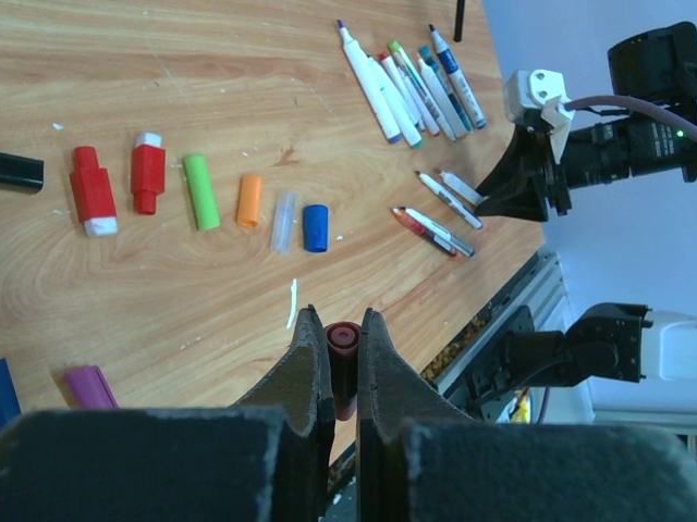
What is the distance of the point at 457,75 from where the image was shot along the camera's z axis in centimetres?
54.6

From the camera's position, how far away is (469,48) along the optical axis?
2.039 feet

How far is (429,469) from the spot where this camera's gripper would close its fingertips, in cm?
11.7

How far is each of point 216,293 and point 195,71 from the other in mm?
131

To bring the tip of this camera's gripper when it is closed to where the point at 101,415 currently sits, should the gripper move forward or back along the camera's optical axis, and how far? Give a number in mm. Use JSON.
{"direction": "back", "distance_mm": 115}

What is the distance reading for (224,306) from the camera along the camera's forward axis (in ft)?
0.879

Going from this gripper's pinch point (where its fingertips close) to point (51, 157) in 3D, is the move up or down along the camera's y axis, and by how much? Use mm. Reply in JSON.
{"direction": "up", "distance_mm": 65}

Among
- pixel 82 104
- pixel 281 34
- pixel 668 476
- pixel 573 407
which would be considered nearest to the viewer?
pixel 668 476

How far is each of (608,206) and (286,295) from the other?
2.013 feet

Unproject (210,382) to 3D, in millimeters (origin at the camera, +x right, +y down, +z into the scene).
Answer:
(-74, 65, 253)

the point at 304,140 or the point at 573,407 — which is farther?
the point at 573,407

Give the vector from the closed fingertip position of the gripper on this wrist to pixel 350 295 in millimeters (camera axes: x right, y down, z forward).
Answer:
(2, 7, 205)

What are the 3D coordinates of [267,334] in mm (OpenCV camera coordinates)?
(-50, 45, 288)

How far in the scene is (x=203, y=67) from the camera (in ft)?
0.926

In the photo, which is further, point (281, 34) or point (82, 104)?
point (281, 34)

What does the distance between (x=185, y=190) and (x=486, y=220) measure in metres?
0.405

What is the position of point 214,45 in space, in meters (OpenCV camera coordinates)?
(-0.083, -0.134, 0.291)

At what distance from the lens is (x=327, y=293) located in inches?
13.17

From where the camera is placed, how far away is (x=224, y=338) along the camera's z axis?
264mm

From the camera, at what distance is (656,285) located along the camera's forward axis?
71.3cm

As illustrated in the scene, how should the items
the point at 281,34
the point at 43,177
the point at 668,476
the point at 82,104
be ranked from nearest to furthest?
the point at 668,476 → the point at 43,177 → the point at 82,104 → the point at 281,34

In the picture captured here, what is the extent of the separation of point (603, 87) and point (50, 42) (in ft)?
2.307

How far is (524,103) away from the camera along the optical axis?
38.1cm

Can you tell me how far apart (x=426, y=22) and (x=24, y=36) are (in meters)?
0.431

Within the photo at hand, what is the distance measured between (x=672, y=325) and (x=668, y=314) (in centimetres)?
2.3

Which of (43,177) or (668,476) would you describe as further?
(43,177)

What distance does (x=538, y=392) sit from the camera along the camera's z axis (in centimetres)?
61.3
